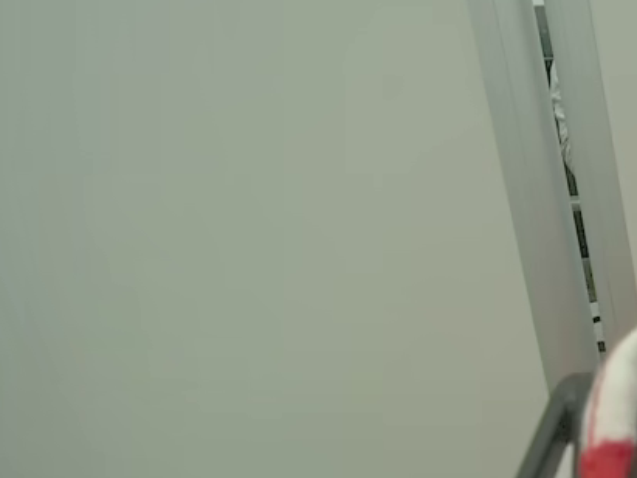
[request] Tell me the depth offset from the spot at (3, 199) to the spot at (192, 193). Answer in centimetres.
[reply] Depth difference is -18.4 centimetres.
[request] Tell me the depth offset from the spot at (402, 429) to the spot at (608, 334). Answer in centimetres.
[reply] Depth difference is -12.8 centimetres.
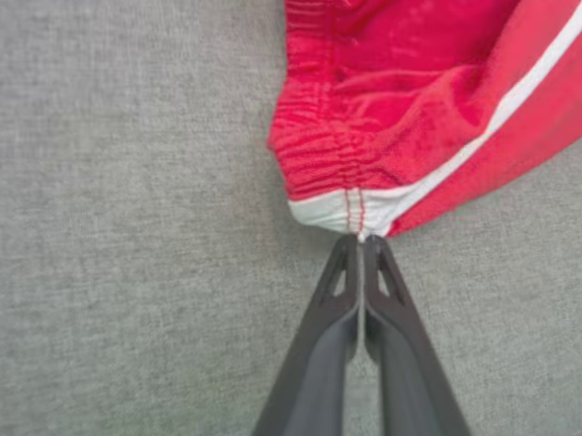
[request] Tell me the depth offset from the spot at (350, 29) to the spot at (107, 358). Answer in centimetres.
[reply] Depth difference is -3.5 centimetres.
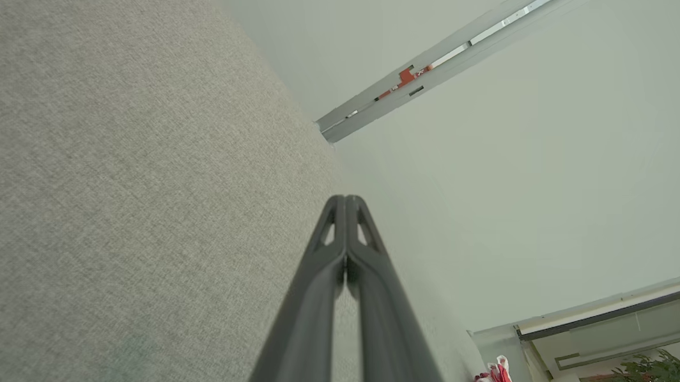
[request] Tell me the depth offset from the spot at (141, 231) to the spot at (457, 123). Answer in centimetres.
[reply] Depth difference is 56.9 centimetres.
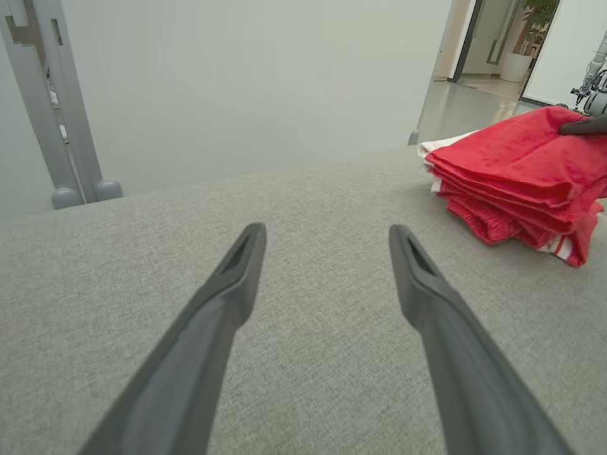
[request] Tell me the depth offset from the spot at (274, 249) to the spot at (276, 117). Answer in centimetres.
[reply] Depth difference is 46.8 centimetres.
